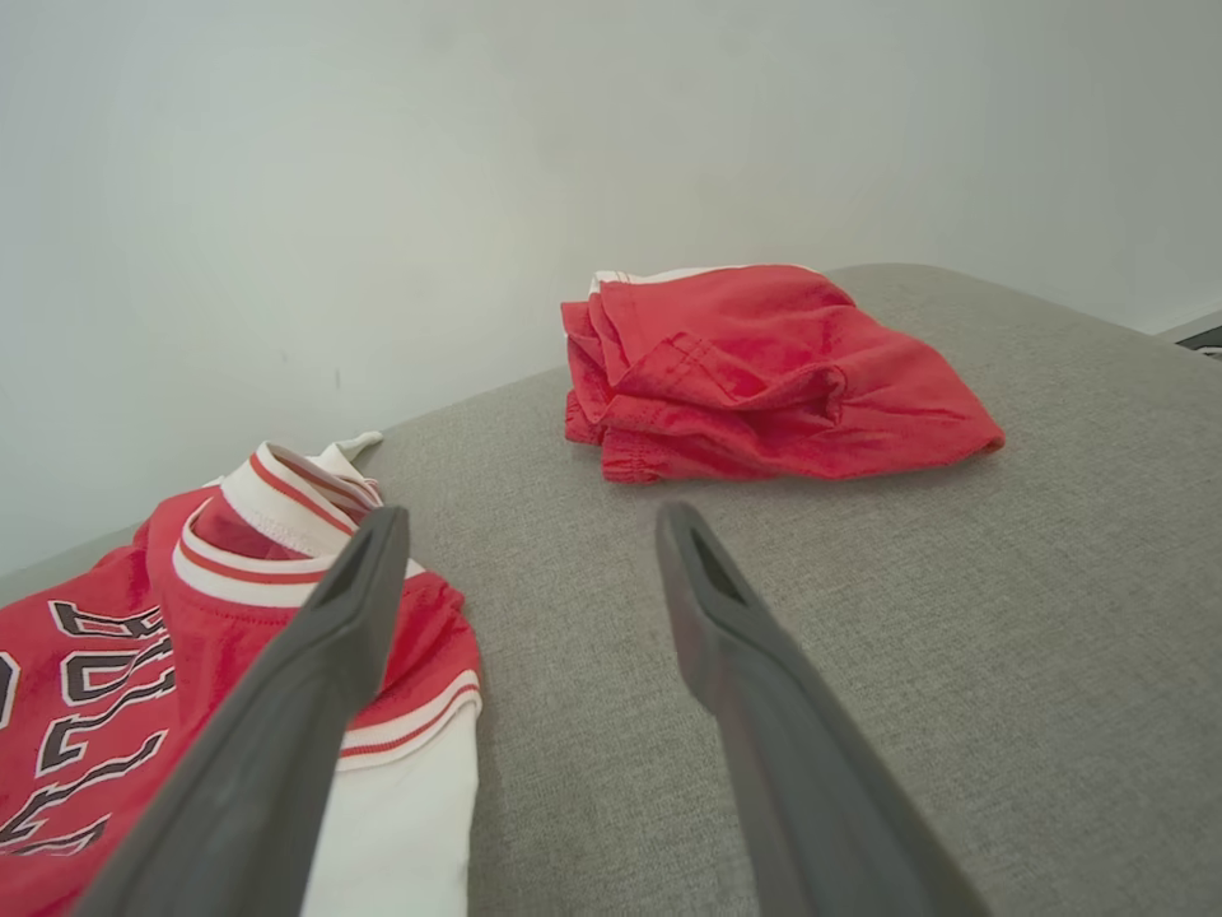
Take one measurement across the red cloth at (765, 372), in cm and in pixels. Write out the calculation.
Physical size ~ 15.1 cm
Edge pixels: (572, 376), (953, 370)
Size in pixels = sqrt((953 - 572)**2 + (376 - 370)**2) = 381 px
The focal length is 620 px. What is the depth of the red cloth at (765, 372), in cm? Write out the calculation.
Depth = focal length * physical size / size in pixels = 620 * 15.1 / 381 = 24.6 cm
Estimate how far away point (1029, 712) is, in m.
0.153
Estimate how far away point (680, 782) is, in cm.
16.4
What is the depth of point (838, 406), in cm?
22.0
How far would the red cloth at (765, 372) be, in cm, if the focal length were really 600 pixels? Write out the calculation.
Depth = focal length * physical size / size in pixels = 600 * 15.1 / 381 = 23.8 cm
